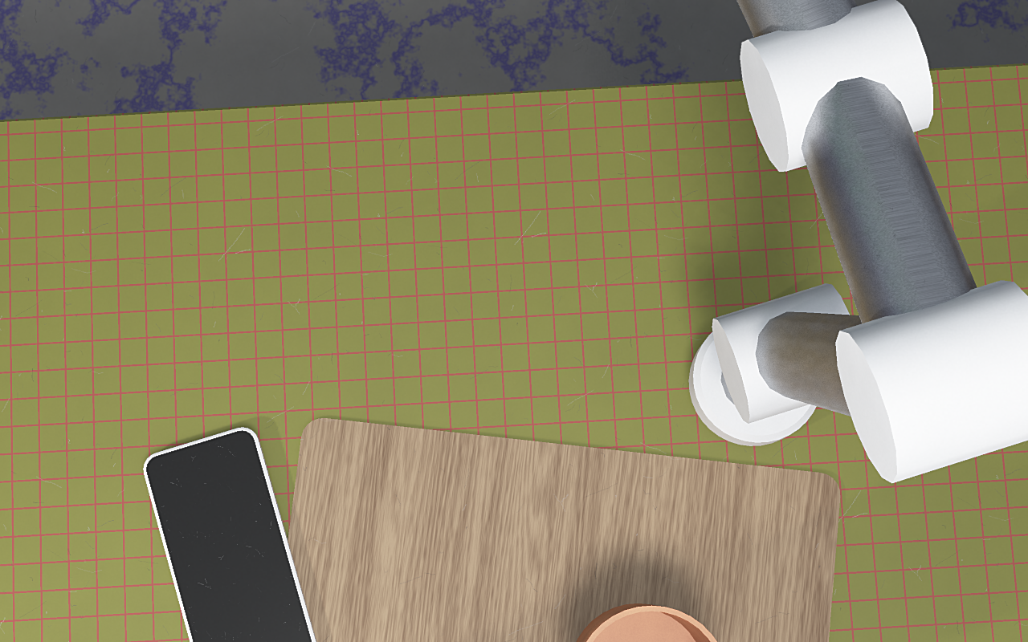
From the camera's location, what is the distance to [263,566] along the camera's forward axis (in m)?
1.04

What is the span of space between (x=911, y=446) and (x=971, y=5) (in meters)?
1.34

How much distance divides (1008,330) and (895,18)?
167 millimetres

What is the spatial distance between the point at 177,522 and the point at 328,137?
26.3 cm

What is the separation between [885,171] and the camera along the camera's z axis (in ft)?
2.22

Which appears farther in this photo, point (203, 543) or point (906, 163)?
point (203, 543)

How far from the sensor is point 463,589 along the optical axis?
3.442 feet

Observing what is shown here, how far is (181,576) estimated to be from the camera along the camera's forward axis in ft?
3.42

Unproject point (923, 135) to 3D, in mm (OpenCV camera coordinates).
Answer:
(265, -120, 1095)

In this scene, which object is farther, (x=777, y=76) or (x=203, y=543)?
(x=203, y=543)

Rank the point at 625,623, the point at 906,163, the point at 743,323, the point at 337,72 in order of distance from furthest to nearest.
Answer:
the point at 337,72
the point at 625,623
the point at 743,323
the point at 906,163

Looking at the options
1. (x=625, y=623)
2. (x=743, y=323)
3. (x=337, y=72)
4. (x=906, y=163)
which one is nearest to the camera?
(x=906, y=163)

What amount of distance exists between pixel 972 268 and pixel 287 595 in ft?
1.57

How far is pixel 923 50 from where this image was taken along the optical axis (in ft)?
2.34

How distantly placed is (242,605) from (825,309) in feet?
1.32

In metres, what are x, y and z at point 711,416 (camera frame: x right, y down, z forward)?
(0.121, 0.058, 1.034)

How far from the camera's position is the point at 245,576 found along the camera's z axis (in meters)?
1.04

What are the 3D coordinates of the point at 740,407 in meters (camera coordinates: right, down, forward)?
(0.124, 0.047, 0.931)

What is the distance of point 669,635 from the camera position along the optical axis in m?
1.04

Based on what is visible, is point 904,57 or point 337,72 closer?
point 904,57

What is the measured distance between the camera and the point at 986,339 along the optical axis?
61.6cm

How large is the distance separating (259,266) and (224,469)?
132 millimetres

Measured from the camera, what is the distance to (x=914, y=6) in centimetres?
185.1
